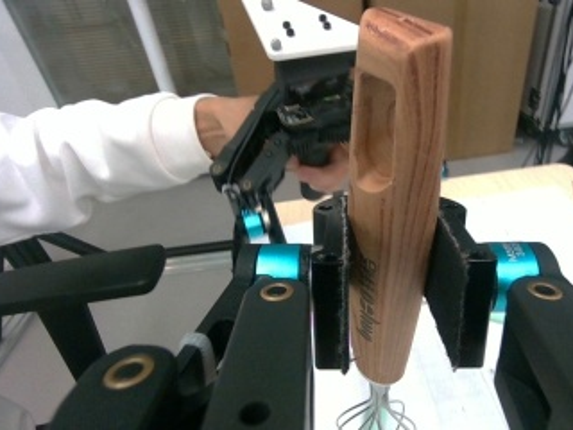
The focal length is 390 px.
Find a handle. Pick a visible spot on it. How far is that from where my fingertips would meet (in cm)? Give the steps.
Where the fingertips would meet: at (376, 236), depth ≈ 11.2 cm
Handle: at (401, 72), depth ≈ 7.0 cm
Forward = object depth - fingertip depth = 7.0 - 11.2 = -4.2 cm
Right of the fingertips ≈ 0.1 cm
Down from the fingertips ≈ -3.2 cm
Straight-line distance = √(forward² + right² + down²) = √((-4.2)² + 0.1² + (-3.2)²) = 5.3 cm
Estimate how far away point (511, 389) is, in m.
0.074
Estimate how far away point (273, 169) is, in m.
0.241
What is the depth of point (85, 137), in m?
0.339
